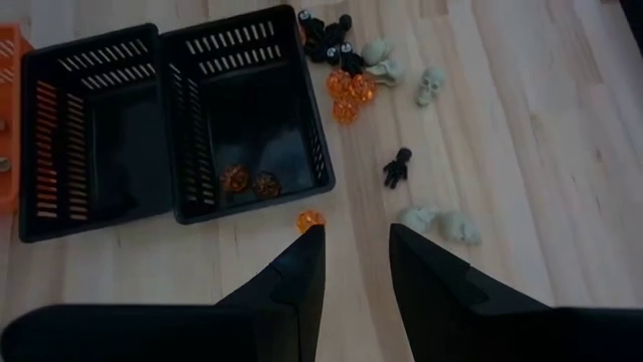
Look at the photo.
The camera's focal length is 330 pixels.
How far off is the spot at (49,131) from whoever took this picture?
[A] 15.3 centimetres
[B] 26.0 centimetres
B
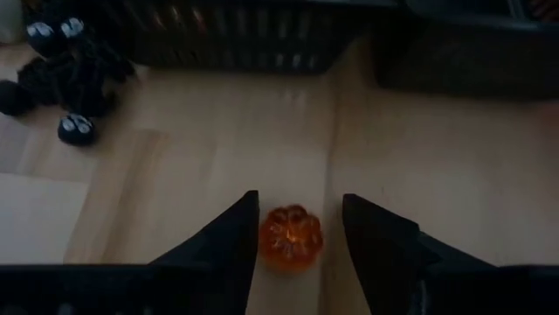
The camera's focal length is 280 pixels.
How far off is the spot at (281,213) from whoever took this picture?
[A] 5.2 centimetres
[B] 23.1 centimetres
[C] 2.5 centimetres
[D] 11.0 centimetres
D
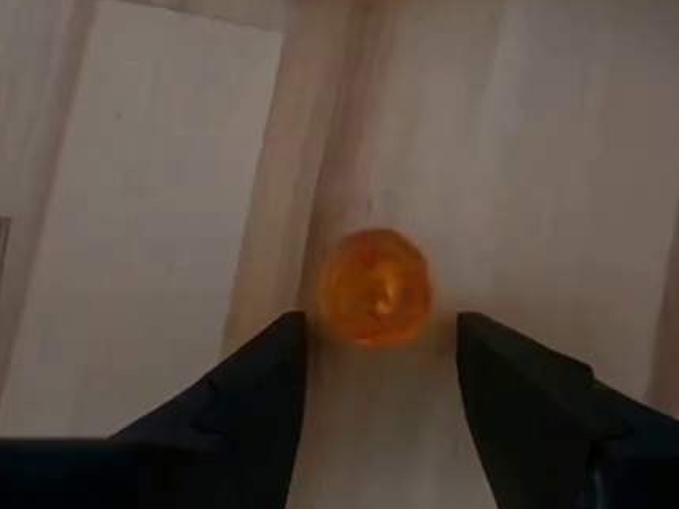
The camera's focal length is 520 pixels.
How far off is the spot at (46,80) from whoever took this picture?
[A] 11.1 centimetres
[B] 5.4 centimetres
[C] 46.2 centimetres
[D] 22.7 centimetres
A
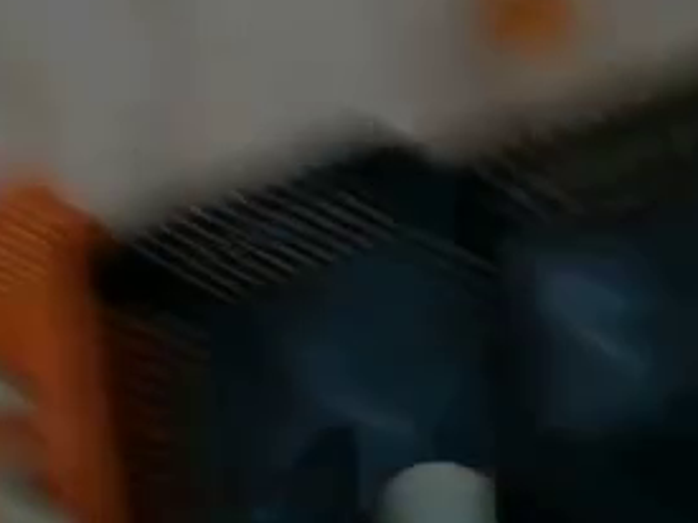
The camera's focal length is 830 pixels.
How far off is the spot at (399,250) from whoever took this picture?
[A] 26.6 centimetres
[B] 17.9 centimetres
A
